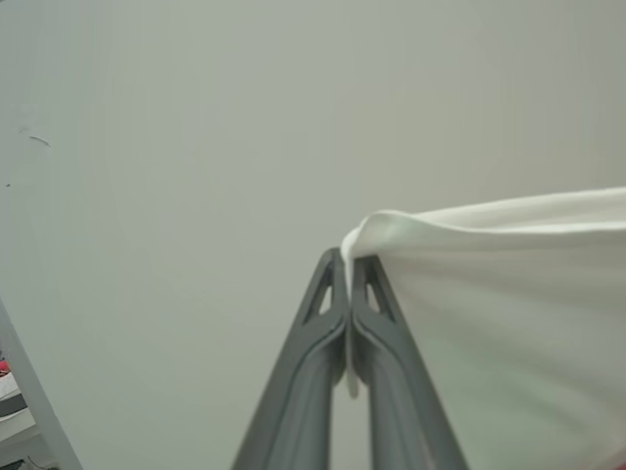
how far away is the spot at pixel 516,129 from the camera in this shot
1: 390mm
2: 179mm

1: 390mm

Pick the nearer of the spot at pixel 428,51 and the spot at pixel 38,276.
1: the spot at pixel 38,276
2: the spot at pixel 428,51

2: the spot at pixel 428,51

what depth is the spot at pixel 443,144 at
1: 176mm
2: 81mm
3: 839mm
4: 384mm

4: 384mm

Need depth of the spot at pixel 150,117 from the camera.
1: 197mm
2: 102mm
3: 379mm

3: 379mm

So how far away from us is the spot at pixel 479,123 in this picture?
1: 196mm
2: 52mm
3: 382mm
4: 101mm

3: 382mm

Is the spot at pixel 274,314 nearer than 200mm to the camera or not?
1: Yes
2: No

2: No

